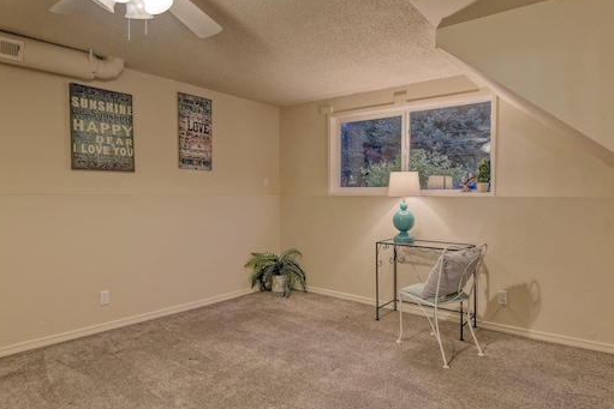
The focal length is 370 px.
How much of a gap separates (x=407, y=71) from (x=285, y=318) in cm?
260

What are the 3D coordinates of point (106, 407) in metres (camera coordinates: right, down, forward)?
(-1.11, 1.13, 2.15)

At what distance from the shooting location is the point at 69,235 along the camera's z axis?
10.4 ft

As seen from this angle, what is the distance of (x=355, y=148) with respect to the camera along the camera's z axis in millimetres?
4361

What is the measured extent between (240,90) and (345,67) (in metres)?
1.37

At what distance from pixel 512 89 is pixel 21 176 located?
3.52 metres

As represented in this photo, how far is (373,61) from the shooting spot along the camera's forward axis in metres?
3.10

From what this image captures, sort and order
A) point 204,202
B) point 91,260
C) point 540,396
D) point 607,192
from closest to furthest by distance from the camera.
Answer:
point 540,396 < point 607,192 < point 91,260 < point 204,202

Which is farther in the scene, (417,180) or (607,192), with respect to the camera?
(417,180)

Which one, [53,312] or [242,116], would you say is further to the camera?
[242,116]

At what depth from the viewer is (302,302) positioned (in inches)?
161

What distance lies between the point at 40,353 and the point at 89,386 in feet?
2.70

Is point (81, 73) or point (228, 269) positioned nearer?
point (81, 73)

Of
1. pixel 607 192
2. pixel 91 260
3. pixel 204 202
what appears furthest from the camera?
pixel 204 202

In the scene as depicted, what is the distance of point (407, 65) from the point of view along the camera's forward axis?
3.17 meters

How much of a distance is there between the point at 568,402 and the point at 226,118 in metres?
3.97

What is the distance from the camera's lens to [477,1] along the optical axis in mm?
2089

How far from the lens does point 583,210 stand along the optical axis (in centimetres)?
271

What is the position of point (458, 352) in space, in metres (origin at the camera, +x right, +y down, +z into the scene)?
(1.15, 1.12, 2.71)

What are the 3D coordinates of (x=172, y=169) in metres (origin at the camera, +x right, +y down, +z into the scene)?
(-1.36, -0.36, 3.88)

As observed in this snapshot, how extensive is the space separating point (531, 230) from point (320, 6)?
2399mm

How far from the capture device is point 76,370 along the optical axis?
2609mm

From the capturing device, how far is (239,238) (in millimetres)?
4433
